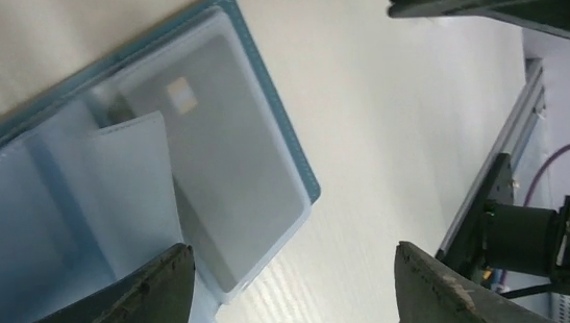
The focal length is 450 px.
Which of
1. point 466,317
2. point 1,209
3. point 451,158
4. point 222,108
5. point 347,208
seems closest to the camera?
point 466,317

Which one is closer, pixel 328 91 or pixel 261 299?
pixel 261 299

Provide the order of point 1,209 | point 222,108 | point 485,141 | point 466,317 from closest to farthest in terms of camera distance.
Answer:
1. point 466,317
2. point 1,209
3. point 222,108
4. point 485,141

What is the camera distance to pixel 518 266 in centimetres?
39.2

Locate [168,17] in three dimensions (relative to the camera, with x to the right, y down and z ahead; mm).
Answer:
(-41, -51, 163)

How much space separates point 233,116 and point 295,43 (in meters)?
0.06

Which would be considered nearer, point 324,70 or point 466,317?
point 466,317

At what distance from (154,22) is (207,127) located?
1.57 inches

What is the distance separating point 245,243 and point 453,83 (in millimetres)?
261

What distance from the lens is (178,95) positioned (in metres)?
0.16

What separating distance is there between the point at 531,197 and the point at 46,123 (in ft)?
2.04

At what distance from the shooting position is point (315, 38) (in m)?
0.23

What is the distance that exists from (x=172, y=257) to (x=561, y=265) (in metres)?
0.35

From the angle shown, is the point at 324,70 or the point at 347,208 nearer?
the point at 324,70

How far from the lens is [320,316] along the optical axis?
242mm

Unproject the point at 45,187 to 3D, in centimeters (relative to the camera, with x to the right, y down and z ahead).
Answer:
(-6.7, 0.7, 12.7)

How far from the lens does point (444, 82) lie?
13.97 inches

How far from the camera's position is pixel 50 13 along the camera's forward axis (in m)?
0.13

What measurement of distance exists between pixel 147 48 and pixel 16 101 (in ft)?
0.14

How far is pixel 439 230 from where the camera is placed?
0.37 meters

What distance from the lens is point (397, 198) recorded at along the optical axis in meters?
0.30

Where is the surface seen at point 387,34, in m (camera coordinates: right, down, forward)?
(0.063, -0.078, 0.283)

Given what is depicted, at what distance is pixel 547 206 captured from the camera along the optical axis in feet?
2.25
